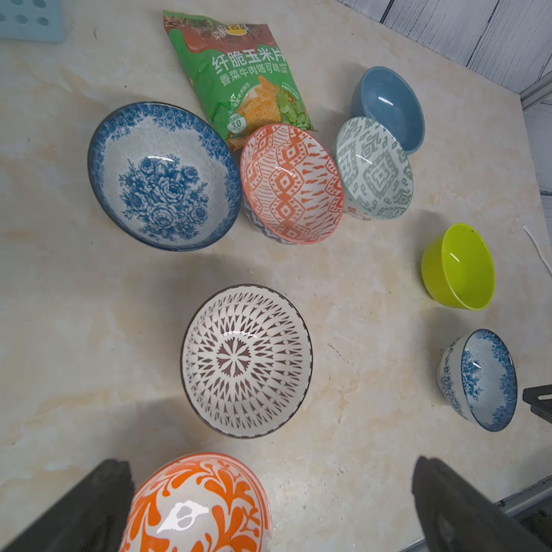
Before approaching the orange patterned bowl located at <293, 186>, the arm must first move 3.9 centimeters right and 2.5 centimeters up.
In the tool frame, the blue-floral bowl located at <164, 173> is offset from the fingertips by 9.1 centimeters left, 4.5 centimeters up and 24.9 centimeters forward.
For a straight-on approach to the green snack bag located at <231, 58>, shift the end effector 2.8 centimeters left and 14.0 centimeters up.
